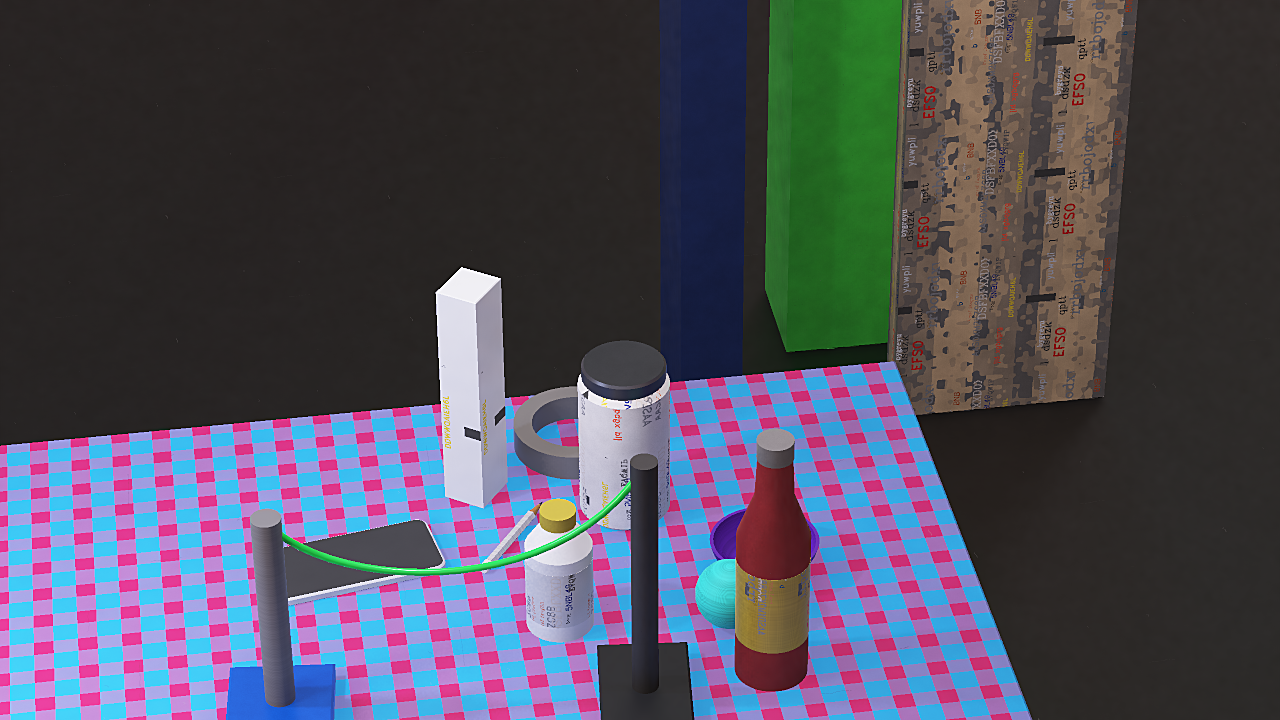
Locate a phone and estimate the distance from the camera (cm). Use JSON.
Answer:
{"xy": [364, 548], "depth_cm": 297.8}

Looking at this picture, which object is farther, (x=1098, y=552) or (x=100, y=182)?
(x=100, y=182)

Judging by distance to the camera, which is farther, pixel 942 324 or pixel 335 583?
pixel 942 324

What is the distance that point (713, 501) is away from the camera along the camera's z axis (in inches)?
119.83

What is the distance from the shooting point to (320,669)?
283.4cm

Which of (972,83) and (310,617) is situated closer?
(310,617)

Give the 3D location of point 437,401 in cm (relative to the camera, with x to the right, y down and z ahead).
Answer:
(-26.9, 5.5, 463.0)

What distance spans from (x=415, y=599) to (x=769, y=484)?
36.8 centimetres

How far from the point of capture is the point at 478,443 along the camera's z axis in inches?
118.01

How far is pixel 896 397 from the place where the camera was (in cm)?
317.2

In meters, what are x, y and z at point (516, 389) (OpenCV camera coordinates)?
(-0.165, 0.039, 4.652)

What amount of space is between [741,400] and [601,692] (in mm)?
446

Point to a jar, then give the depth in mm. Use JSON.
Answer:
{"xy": [621, 425], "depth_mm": 2939}

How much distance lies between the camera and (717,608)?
2.865 meters

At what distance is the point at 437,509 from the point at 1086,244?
65.02 inches

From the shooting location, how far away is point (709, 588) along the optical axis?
286.7 centimetres

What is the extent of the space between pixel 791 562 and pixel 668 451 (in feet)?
0.861

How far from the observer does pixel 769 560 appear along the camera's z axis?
2755 millimetres

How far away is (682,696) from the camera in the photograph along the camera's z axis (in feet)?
9.198
